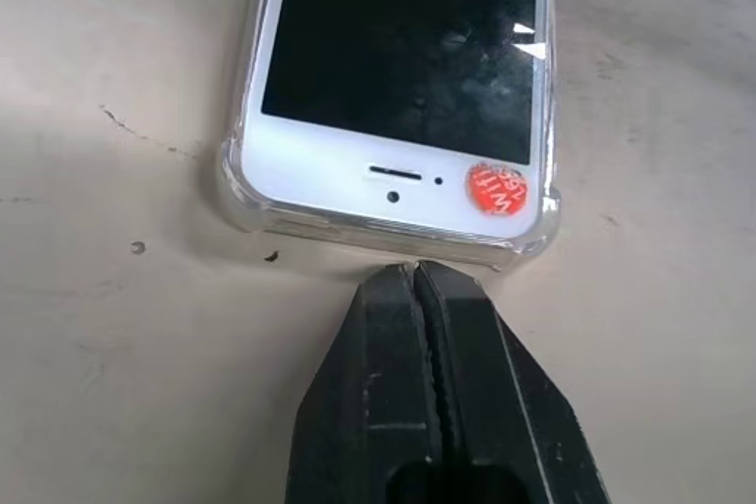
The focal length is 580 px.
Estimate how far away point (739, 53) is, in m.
0.14
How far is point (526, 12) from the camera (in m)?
0.12
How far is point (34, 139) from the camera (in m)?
0.10
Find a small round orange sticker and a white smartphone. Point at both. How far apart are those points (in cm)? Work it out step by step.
Small round orange sticker: pixel (493, 188), depth: about 10.4 cm
White smartphone: pixel (397, 43), depth: about 10.7 cm
Difference in the image plane: about 3.2 cm
Depth difference = 10.7 - 10.4 = 0.3 cm
Total distance = sqrt(difference in the image plane^2 + depth difference^2) = sqrt(3.2^2 + 0.3^2) = 3.2 cm
